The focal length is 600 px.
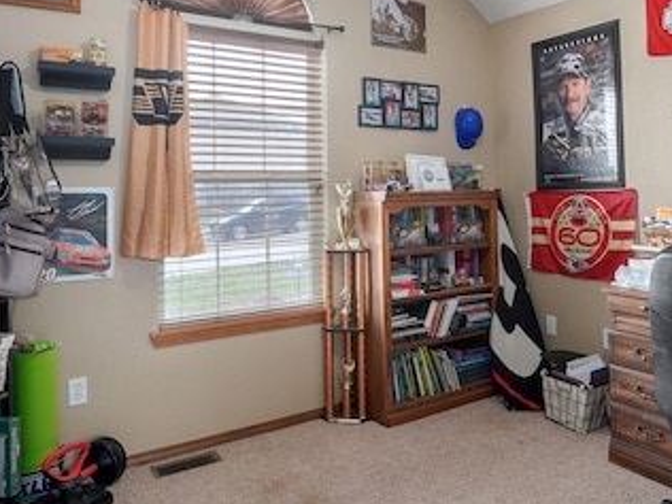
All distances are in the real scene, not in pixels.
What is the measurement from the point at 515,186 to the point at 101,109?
8.02ft

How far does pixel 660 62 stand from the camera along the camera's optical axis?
2.82 metres

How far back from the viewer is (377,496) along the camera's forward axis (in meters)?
2.62

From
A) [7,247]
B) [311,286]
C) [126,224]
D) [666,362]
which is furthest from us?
[311,286]

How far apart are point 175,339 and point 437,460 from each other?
1376 mm

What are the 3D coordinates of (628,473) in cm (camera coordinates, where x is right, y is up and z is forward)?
(130, -97, 262)

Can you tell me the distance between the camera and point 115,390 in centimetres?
302

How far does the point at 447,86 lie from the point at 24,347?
2.65 metres

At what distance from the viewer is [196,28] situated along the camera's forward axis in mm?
3031

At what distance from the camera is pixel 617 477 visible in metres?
2.59

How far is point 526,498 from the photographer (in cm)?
250

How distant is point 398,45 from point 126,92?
1574 mm

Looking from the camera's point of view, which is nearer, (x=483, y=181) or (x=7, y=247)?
(x=7, y=247)

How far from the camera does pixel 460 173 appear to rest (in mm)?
3638

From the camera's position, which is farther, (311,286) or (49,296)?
(311,286)

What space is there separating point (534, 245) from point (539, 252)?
54mm

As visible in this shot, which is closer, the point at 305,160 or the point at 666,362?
the point at 666,362

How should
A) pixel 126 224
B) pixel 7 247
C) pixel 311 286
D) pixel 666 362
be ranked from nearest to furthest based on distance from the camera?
pixel 666 362, pixel 7 247, pixel 126 224, pixel 311 286

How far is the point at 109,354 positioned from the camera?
2.99 meters

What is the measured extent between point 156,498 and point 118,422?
46 centimetres

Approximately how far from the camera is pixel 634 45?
2.93 meters

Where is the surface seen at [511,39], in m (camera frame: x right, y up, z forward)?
(1.17, 1.41, 3.70)

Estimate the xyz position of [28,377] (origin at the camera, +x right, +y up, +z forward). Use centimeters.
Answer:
(-120, -48, 267)
